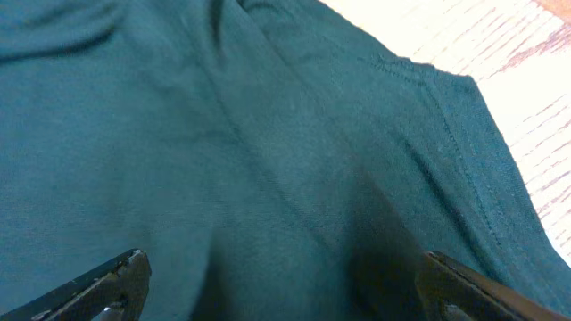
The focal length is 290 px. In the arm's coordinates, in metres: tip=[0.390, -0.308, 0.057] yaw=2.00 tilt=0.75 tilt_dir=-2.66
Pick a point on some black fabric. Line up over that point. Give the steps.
Black fabric: pixel (228, 141)
Where the gripper would land: (287, 262)
Error right in the picture ≈ -0.033 m
Error up in the picture ≈ 0.065 m
Picture right, in the arm's axes = (cos(yaw), sin(yaw)) = (cos(2.00), sin(2.00)) = (-0.416, 0.909)
Picture up, in the arm's axes = (-sin(yaw), cos(yaw)) = (-0.909, -0.416)
Move = error right × picture right + error up × picture up = -0.033 × (-0.416, 0.909) + 0.065 × (-0.909, -0.416) = (-0.045, -0.057) m
Target = tip + move = (0.390, -0.308) + (-0.045, -0.057) = (0.345, -0.365) m
Length of the move = √((-0.045)² + (-0.057)²) = 0.073 m
Already lined up (within 0.02 m)? 0.073 ≥ 0.02, so no
